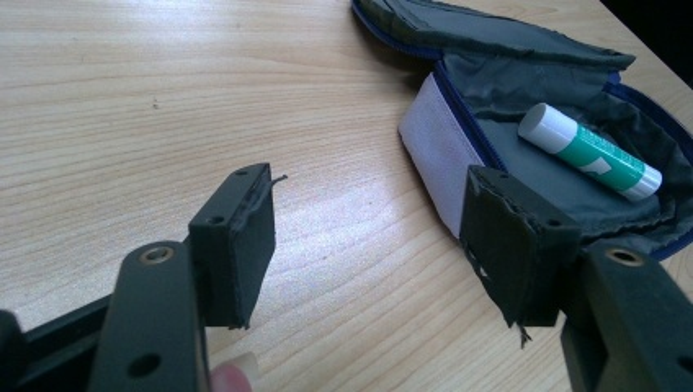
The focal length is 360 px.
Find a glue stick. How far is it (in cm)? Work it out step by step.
Location: (590, 151)
Edge pixels: (526, 116), (656, 191)
Size in pixels = √((656 - 526)² + (191 - 116)²) = 150 px
Physical size ≈ 10.0 cm
Depth = focal length · physical size / size in pixels = 360 · 10.0 / 150 = 24.0 cm
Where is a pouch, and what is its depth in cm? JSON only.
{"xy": [492, 98], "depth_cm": 24.6}
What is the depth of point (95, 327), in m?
0.07
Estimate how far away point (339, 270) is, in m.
0.15
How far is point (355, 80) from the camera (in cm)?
22.1
